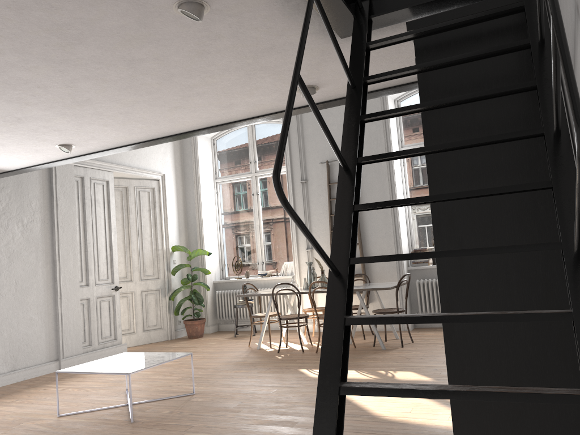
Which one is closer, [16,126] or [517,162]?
[517,162]

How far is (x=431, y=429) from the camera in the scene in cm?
336

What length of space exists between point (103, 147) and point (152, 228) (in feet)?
12.8

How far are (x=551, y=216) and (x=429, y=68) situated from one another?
0.88 metres

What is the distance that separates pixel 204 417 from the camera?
4.03 metres

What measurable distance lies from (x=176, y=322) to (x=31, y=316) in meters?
2.91

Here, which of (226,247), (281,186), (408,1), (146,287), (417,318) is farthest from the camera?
(226,247)

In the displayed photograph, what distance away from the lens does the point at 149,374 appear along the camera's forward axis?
590 cm

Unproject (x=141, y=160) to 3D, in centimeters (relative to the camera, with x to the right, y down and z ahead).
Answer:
(-252, -104, 854)

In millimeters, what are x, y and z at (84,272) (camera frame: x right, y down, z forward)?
(-2966, 733, 7236)

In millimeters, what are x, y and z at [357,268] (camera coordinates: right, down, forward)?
(1076, 752, 8050)

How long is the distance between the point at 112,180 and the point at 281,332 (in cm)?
363

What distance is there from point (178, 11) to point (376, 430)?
2.87m

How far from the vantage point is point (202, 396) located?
4.71 meters

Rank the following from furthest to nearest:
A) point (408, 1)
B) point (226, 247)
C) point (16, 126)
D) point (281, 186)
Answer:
point (226, 247), point (16, 126), point (408, 1), point (281, 186)

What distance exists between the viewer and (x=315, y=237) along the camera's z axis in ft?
27.5

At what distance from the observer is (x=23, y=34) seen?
8.51ft

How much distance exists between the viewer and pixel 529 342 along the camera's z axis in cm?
231

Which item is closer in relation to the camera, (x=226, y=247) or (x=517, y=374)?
(x=517, y=374)

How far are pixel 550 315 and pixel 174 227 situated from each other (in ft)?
26.7

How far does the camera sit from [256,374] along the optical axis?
5441 millimetres

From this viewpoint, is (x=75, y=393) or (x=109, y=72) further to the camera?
(x=75, y=393)

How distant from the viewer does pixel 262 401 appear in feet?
14.3
